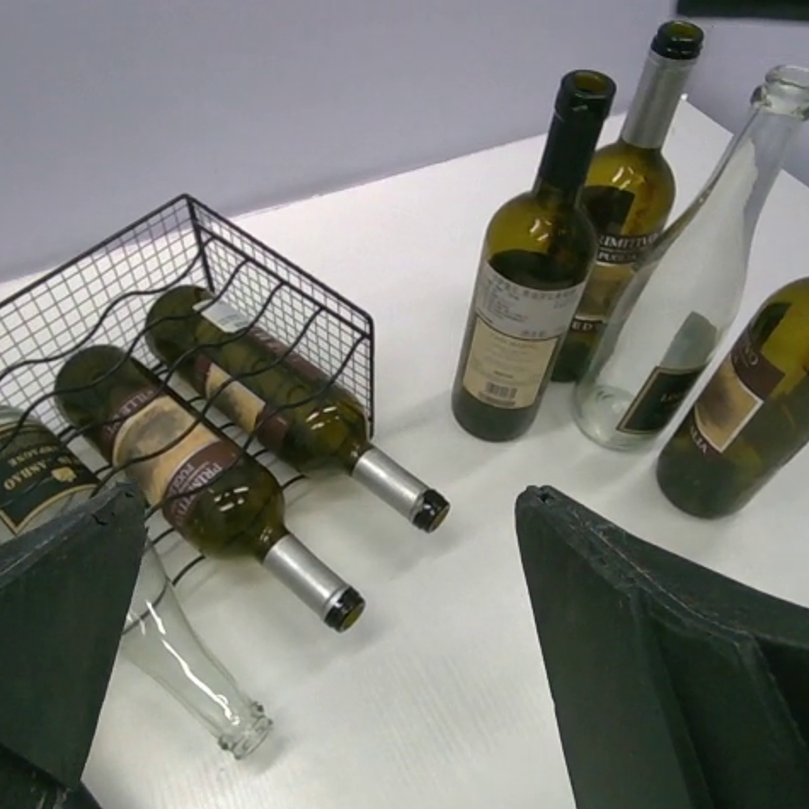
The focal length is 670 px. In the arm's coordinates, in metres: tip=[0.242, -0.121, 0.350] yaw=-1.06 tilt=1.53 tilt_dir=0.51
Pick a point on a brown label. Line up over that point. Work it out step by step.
Brown label: pixel (745, 378)
Where the gripper would land: (340, 776)
Offset right in the picture ≈ 0.254 m
Offset up in the picture ≈ 0.198 m
Picture right, in the arm's axes = (cos(yaw), sin(yaw)) = (cos(-1.06), sin(-1.06)) = (0.489, -0.872)
Picture up, in the arm's axes = (-sin(yaw), cos(yaw)) = (0.872, 0.489)
Move = offset right × picture right + offset up × picture up = 0.254 × (0.489, -0.872) + 0.198 × (0.872, 0.489) = (0.297, -0.125) m
New position = tip + move = (0.242, -0.121) + (0.297, -0.125) = (0.539, -0.246) m
Distance to move = √(0.297² + (-0.125)²) = 0.322 m
Lined up to begin with (within 0.02 m)? 0.322 ≥ 0.02, so no
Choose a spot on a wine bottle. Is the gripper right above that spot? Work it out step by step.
Wine bottle: pixel (268, 390)
Where the gripper would land: (340, 776)
Offset right in the picture ≈ -0.056 m
Offset up in the picture ≈ 0.245 m
Picture right, in the arm's axes = (cos(yaw), sin(yaw)) = (cos(-1.06), sin(-1.06)) = (0.489, -0.872)
Picture up, in the arm's axes = (-sin(yaw), cos(yaw)) = (0.872, 0.489)
Move = offset right × picture right + offset up × picture up = -0.056 × (0.489, -0.872) + 0.245 × (0.872, 0.489) = (0.186, 0.169) m
New position = tip + move = (0.242, -0.121) + (0.186, 0.169) = (0.428, 0.048) m
Distance to move = √(0.186² + 0.169²) = 0.251 m
Lined up (within 0.02 m)? 0.251 ≥ 0.02, so no
